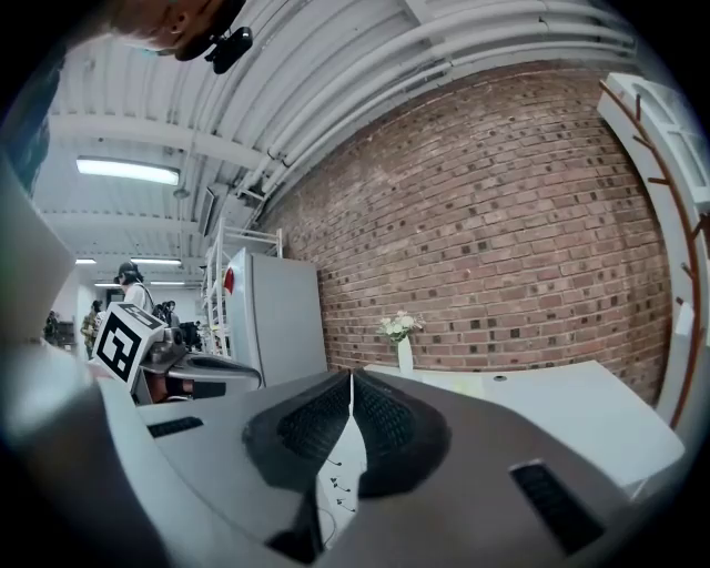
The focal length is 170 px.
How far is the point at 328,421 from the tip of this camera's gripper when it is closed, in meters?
0.04

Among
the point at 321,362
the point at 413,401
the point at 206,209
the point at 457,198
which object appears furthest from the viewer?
the point at 206,209

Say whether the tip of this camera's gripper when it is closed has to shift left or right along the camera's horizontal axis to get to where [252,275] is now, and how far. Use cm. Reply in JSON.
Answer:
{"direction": "left", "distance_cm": 55.9}

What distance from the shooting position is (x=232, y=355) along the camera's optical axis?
1006 mm

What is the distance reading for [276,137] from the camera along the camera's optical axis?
127.1cm

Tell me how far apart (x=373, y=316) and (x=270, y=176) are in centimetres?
166.3

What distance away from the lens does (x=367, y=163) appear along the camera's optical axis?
1037 millimetres

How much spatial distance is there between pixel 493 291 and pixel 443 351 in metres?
0.37

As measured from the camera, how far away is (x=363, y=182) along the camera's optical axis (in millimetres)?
1062

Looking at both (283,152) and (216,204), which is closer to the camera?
(283,152)

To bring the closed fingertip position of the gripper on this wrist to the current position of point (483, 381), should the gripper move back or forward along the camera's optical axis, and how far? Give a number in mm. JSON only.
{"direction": "forward", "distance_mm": 444}

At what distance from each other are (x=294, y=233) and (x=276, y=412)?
1707 millimetres

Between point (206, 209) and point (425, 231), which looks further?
point (206, 209)

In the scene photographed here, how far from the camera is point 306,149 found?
116.3 centimetres

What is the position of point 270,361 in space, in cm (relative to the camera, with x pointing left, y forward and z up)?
(47.3, 83.8, -42.1)

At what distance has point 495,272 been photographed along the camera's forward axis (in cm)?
61.9

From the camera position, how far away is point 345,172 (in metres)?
1.17

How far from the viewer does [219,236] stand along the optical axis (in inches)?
44.38

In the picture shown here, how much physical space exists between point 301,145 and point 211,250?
184.5 centimetres

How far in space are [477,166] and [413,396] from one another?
104.7 cm

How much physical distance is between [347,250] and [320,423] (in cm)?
111.8

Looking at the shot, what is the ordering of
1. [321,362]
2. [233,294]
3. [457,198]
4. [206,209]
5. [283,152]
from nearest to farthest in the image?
1. [457,198]
2. [233,294]
3. [321,362]
4. [283,152]
5. [206,209]

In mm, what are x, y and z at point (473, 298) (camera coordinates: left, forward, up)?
(-548, 680, -60)

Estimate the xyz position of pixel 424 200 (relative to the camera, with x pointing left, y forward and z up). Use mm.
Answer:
(-379, 815, 467)

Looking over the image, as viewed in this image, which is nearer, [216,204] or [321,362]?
[321,362]

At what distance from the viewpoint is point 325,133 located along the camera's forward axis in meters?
1.05

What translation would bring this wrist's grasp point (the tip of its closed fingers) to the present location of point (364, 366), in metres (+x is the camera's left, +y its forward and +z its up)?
(-0.072, 0.937, -0.479)
